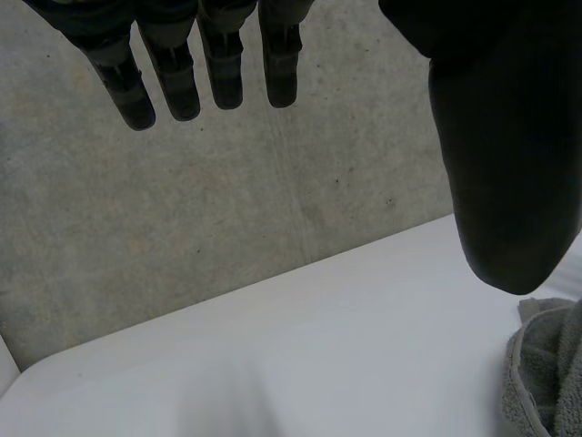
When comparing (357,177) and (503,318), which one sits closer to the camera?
(503,318)

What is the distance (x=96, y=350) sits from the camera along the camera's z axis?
2.032 ft

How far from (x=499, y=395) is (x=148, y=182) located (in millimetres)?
602

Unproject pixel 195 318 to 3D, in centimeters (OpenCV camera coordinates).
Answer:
(-17.6, 17.6, 64.7)

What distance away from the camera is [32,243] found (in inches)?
23.94

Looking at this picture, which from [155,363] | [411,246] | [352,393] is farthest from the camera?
[411,246]

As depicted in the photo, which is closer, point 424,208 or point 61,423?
point 61,423

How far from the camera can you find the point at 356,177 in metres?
0.756

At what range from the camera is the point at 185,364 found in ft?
1.738

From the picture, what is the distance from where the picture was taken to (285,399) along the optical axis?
0.425m

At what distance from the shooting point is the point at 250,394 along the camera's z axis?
0.445 metres

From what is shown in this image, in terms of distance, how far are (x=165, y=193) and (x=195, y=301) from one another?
0.720ft

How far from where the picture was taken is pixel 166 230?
665 mm

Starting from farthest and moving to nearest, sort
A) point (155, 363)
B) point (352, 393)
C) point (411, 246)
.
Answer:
point (411, 246), point (155, 363), point (352, 393)

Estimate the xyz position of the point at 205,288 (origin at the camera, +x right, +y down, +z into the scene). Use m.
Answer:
(-0.172, 0.132, 0.706)

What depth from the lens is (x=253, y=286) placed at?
71.5 cm

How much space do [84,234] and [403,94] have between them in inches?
26.76

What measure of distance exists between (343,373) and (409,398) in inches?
3.40

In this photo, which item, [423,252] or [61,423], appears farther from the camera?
[423,252]

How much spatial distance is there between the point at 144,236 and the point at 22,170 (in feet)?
0.714

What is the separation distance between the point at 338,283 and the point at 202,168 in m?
0.330

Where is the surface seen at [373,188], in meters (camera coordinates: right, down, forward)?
(0.176, -0.070, 0.771)

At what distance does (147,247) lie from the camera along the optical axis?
662 mm
